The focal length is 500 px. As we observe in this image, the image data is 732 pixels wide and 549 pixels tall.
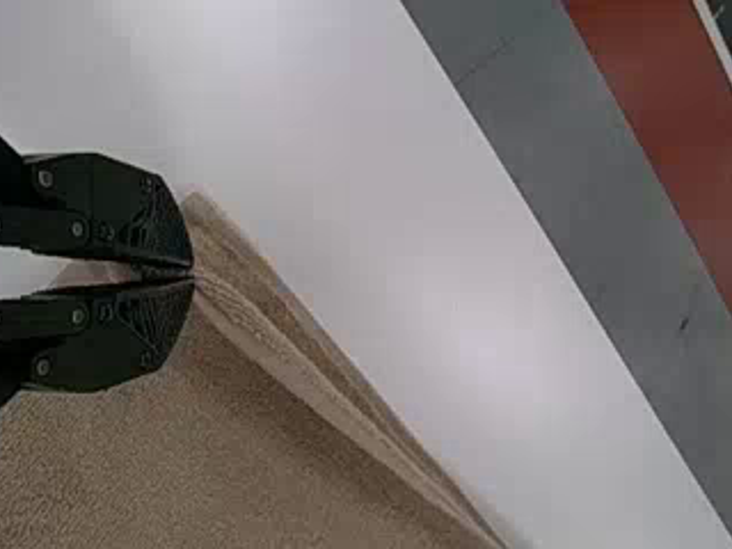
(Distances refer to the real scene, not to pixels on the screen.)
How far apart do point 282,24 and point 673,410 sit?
210.4cm

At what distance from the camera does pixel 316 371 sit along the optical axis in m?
0.271

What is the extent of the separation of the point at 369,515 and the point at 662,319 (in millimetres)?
1963

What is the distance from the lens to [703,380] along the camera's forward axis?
2.001m

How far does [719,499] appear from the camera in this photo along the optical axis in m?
1.978

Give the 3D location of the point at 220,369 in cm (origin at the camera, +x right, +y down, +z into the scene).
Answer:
(-7.3, 4.7, 24.7)

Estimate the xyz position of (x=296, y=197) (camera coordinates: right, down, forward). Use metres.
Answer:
(-0.039, -0.043, 0.277)

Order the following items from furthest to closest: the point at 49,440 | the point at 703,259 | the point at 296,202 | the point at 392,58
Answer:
the point at 703,259
the point at 392,58
the point at 296,202
the point at 49,440

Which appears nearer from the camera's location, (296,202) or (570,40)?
(296,202)

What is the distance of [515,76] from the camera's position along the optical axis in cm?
157.2

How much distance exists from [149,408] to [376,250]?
0.150 meters

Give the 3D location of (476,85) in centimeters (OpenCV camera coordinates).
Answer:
(32.9, -56.3, 147.3)

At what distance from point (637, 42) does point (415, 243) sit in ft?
7.111

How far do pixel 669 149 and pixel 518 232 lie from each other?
2070 mm

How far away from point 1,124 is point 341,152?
167mm

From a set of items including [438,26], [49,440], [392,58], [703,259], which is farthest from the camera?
[703,259]

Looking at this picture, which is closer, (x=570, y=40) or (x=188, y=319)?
(x=188, y=319)

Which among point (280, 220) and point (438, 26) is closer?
point (280, 220)

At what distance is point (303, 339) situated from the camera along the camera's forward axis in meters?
0.268

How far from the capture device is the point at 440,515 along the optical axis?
0.987ft

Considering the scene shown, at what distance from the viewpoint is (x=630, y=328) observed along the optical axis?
70.22 inches

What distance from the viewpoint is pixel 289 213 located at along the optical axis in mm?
275

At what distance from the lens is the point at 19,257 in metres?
0.212
